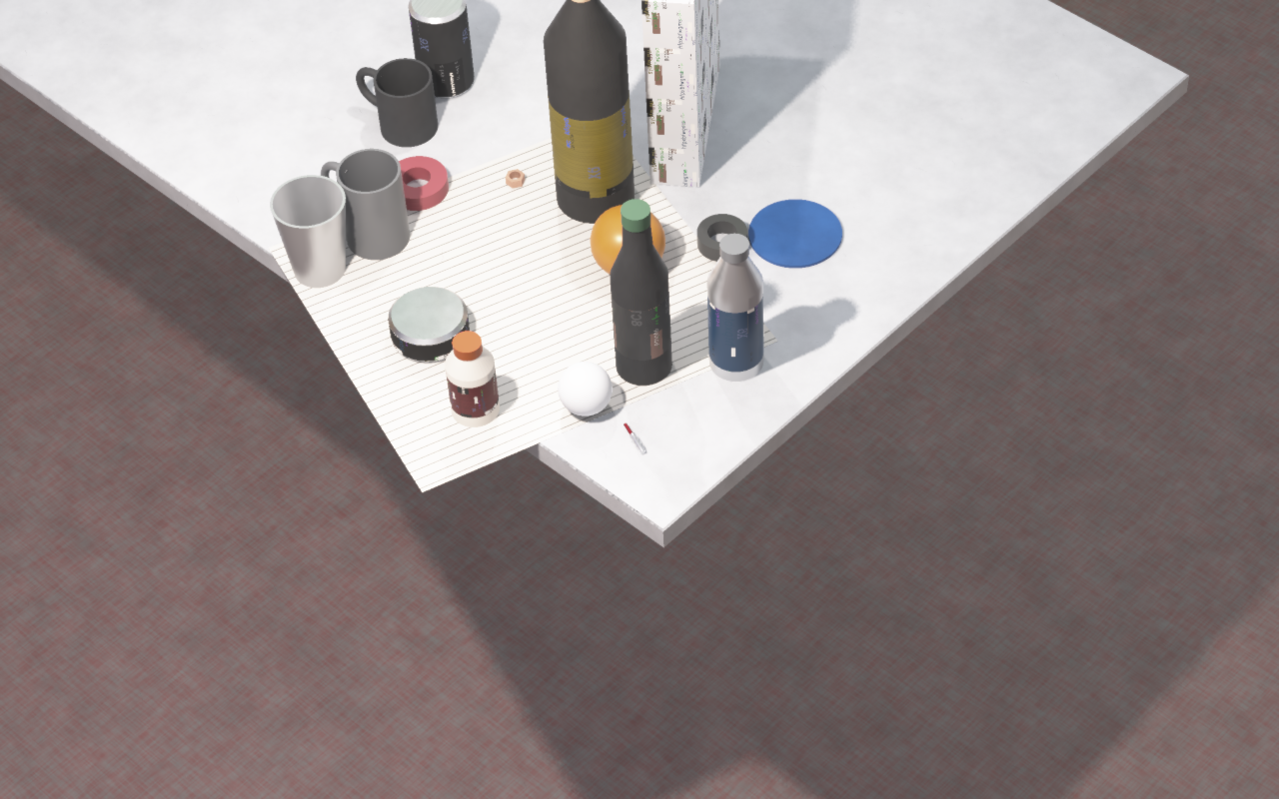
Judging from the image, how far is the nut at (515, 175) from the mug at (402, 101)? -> 0.15 m
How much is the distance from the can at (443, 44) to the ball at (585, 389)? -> 0.53 m
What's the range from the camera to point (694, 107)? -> 3.01 m
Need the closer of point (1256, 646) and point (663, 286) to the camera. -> point (663, 286)
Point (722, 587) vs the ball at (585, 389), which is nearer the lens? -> the ball at (585, 389)
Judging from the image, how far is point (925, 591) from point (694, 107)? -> 0.99 m
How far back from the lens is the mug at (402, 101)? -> 3.11 m
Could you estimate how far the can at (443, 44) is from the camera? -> 3.15 m
